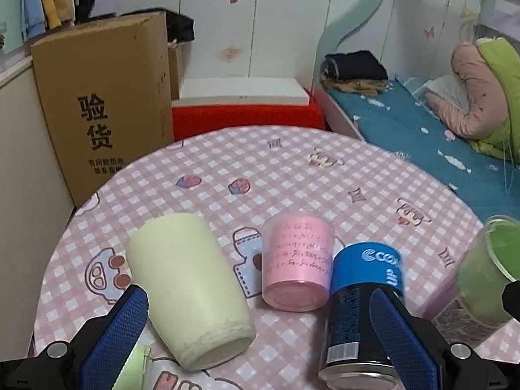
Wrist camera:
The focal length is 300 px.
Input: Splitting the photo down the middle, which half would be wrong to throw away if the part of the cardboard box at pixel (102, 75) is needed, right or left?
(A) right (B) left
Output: B
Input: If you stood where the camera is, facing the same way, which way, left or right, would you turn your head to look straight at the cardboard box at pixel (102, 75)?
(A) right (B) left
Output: B
